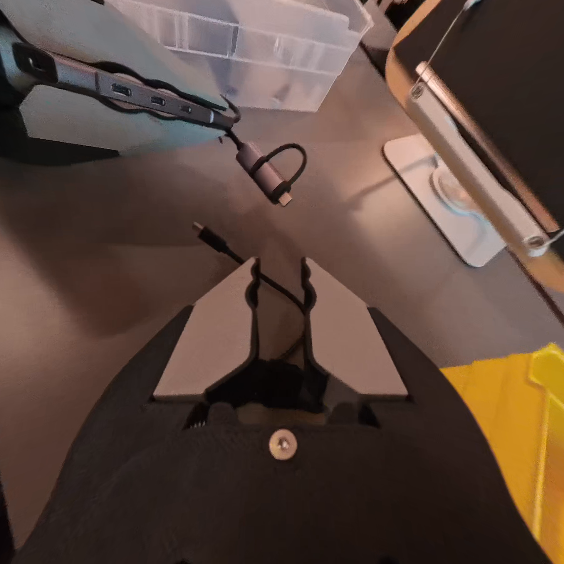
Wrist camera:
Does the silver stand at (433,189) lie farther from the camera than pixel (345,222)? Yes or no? Yes.
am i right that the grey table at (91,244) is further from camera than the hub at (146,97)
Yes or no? Yes.
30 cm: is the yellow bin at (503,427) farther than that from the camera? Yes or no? No.
